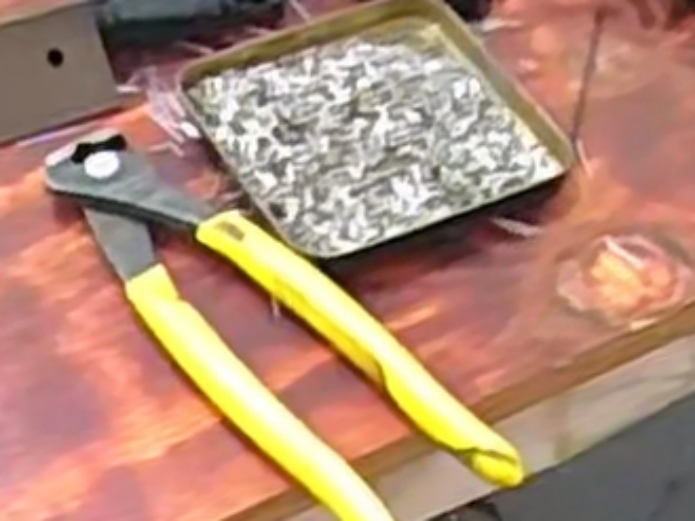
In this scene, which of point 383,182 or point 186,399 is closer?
point 186,399

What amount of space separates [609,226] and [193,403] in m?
0.138

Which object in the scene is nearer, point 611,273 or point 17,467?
point 17,467

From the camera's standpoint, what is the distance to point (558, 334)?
425 millimetres

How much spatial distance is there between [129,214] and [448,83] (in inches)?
4.51

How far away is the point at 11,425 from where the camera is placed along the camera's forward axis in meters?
0.400

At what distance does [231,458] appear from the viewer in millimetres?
395

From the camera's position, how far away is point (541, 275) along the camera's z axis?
0.441m

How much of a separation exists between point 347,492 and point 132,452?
0.199 feet

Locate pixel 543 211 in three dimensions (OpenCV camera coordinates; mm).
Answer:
(59, -15, 458)

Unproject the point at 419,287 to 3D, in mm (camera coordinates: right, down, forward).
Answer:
(21, 8, 435)

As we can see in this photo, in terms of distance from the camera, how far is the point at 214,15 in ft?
1.649

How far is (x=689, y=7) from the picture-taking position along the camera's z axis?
0.520 m

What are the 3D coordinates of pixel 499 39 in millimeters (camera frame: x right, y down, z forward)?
(51, -74, 512)

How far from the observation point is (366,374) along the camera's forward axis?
1.339ft

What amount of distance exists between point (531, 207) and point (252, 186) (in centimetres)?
8.4

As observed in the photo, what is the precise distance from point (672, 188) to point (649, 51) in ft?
0.213

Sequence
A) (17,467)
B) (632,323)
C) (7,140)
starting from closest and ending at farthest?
(17,467), (632,323), (7,140)

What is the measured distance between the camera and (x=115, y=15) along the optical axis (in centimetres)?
48.5

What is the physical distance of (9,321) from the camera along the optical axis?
1.393ft

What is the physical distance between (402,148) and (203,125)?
62mm

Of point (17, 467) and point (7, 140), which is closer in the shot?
point (17, 467)

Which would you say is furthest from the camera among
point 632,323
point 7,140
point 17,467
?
point 7,140
